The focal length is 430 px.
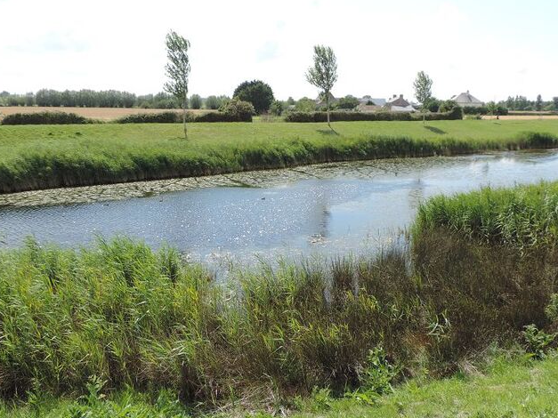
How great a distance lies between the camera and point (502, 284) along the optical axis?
387 inches

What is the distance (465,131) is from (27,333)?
2326 inches

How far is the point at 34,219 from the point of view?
61.5 ft

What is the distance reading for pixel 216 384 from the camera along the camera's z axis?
713 cm

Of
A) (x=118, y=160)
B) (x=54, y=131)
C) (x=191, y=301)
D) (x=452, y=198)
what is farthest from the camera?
(x=54, y=131)

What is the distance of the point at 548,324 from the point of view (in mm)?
8882

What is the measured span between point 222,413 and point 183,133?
3854 cm

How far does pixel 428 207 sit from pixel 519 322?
6.80 metres

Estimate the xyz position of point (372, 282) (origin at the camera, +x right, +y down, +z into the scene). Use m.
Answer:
(2.07, 1.64, 9.65)

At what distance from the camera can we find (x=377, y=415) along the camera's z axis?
5.69 metres

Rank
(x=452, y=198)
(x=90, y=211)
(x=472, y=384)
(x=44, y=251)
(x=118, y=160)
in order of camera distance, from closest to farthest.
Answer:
1. (x=472, y=384)
2. (x=44, y=251)
3. (x=452, y=198)
4. (x=90, y=211)
5. (x=118, y=160)

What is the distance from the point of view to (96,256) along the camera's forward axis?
10297 mm

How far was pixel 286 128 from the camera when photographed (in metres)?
49.5

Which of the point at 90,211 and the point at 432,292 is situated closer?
the point at 432,292

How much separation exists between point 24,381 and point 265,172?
2736 cm

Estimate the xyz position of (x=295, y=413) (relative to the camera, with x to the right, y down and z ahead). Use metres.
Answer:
(0.25, 3.03, 6.30)

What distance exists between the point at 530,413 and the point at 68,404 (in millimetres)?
6203

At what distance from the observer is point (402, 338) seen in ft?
26.8

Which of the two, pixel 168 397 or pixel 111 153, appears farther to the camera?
pixel 111 153

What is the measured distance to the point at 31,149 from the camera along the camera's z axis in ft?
88.8

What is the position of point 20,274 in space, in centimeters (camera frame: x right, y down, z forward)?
(-536, 135, 867)

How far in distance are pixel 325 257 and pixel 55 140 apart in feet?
88.0
